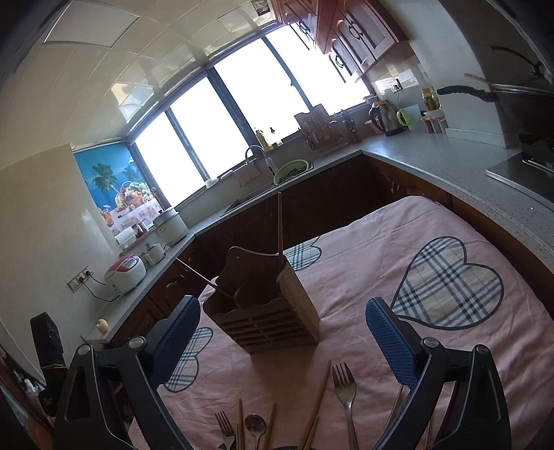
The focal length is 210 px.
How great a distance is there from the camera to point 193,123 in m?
1.804

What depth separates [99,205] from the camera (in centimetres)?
138.8

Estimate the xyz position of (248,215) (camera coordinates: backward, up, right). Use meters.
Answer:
(-1.431, 0.150, -0.218)

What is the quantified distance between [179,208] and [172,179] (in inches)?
14.07

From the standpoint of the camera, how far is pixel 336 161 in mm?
1210

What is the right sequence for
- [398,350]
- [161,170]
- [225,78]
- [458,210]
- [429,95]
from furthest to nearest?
[161,170] > [225,78] > [429,95] > [458,210] > [398,350]

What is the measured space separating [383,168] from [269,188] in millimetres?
850

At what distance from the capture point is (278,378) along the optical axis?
0.268 meters

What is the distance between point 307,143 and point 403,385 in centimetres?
161.7

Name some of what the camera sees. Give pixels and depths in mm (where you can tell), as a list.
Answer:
- chopstick [320,394]: 214 mm
- spoon [256,425]
- fork [345,387]: 207 mm

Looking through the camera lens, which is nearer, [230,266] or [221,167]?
[230,266]

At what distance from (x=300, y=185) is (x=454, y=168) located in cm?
98.6

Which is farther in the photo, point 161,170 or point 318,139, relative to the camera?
point 161,170

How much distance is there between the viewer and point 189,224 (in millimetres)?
2117

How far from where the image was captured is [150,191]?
6.803 ft

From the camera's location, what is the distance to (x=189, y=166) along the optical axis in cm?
201.5

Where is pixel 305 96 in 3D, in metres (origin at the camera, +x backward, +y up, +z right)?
(-1.571, 1.241, 0.212)

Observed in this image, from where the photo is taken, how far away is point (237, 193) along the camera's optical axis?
1.897 meters
